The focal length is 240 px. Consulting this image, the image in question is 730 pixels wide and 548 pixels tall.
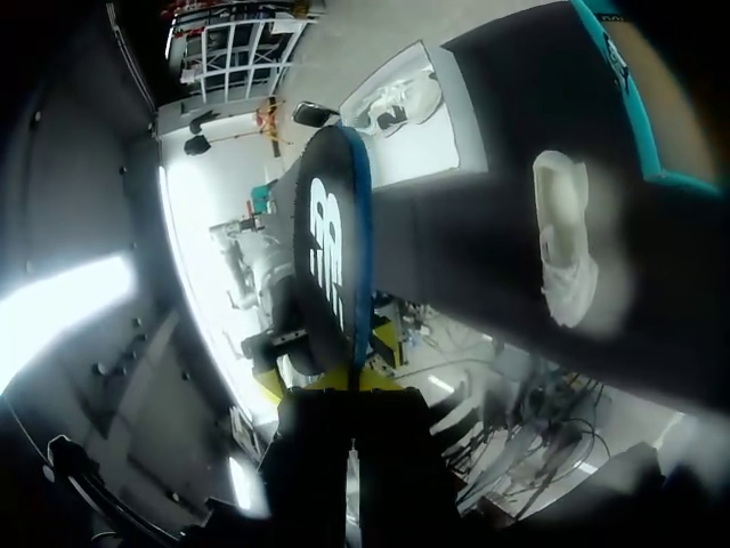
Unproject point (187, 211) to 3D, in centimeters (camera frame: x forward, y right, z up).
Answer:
(352.0, -312.1, 119.7)

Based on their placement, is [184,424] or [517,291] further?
[184,424]

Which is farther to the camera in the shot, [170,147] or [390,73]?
[170,147]

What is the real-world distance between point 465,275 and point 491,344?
1174mm

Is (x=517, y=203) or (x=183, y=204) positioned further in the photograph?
(x=183, y=204)

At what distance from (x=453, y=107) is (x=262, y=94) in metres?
5.16

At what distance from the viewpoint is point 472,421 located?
136.5 cm

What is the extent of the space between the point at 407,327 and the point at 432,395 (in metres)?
0.82

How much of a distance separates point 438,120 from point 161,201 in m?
4.85

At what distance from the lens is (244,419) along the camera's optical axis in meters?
4.37

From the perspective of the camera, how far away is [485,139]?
36.9cm

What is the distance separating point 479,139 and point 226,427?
5.97 meters

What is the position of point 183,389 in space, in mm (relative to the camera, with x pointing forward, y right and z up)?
(3243, -3234, -2097)

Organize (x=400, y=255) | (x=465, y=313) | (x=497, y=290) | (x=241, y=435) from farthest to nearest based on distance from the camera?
(x=241, y=435) > (x=400, y=255) > (x=465, y=313) > (x=497, y=290)

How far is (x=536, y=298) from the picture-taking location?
1.246ft

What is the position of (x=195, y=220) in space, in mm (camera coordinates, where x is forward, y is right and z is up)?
(3623, -2967, 1027)

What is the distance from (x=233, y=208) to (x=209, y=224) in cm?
54.4

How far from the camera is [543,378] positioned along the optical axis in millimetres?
899

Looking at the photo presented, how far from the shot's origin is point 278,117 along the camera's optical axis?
381.1 cm

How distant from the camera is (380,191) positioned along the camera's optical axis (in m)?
0.74

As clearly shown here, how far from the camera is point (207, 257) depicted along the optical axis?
3.81 m

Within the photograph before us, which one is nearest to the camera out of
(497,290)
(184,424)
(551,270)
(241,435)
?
(551,270)

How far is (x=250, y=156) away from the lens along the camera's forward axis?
390.9cm
